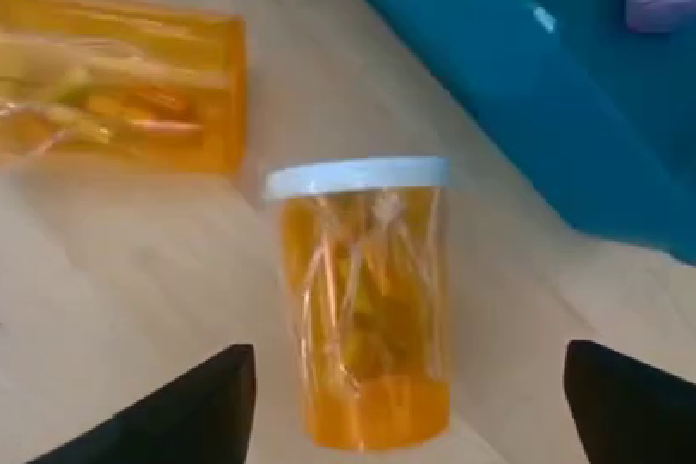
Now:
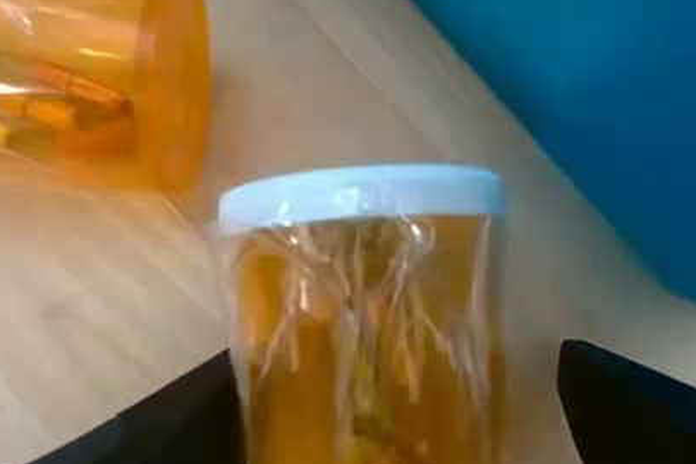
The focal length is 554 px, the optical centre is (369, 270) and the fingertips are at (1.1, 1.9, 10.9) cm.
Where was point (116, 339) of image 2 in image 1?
[189, 272]
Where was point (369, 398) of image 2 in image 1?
[365, 303]
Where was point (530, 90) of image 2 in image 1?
[467, 90]
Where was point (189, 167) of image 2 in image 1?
[238, 151]
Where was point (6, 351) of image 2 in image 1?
[113, 285]
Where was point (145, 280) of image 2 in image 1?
[208, 232]
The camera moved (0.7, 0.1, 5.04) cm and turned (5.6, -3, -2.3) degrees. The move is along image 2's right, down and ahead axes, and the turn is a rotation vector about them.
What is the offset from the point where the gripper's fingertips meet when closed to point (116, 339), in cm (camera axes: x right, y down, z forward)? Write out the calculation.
Match in image 1: (189, 272)
Lens distortion: small
With the camera's turn undone = (189, 272) rotated by (-5.6, 3, 2.3) degrees = (219, 319)
Disparity in x = 219 - 116 = 103 px
Pixels from centre = 219 - 369 = -150 px
Depth = (focal length · move right - pixels from centre · move ahead) / disparity = (554 · 0.7 - (-150) · 5.04) / 103 = (387.8 - (-756)) / 103 = 1143.8 / 103 = 11.1 cm
Right of the camera = (x - centre x) · depth / focal length = (116 - 369) · 11.1 / 554 = -5.1 cm
Down from the camera = (y - centre y) · depth / focal length = (339 - 270) · 11.1 / 554 = 1.4 cm
From the fingertips = (right, down, depth) - fingertips = (-5.1, 1.4, 11.1) - (1.1, 1.9, 10.9) = (-6.2, -0.5, 0.2) cm
Between the fingers? no
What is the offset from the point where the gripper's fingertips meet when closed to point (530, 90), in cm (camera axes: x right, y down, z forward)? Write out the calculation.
Match in image 1: (467, 90)
Lens distortion: small
With the camera's turn undone = (467, 90) rotated by (-5.6, 3, 2.3) degrees = (500, 151)
Disparity in y = 151 - 90 = 61 px
Pixels from centre = 151 - 270 = -119 px
Depth = (focal length · move down - pixels from centre · move ahead) / disparity = (554 · 0.1 - (-119) · 5.04) / 61 = (55.4 - (-599.76)) / 61 = 655.16 / 61 = 10.7 cm
Right of the camera = (x - centre x) · depth / focal length = (530 - 369) · 10.7 / 554 = 3.1 cm
Down from the camera = (y - centre y) · depth / focal length = (90 - 270) · 10.7 / 554 = -3.5 cm
From the fingertips = (right, down, depth) - fingertips = (3.1, -3.5, 10.7) - (1.1, 1.9, 10.9) = (2.0, -5.4, -0.2) cm
Between the fingers? no
